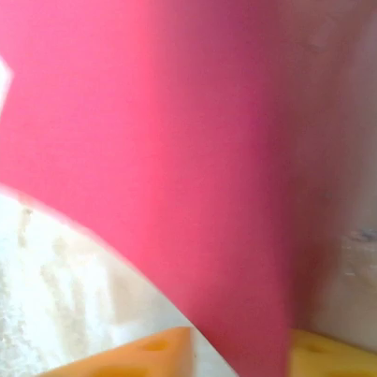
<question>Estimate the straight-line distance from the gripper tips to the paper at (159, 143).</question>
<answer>6.5 cm.</answer>
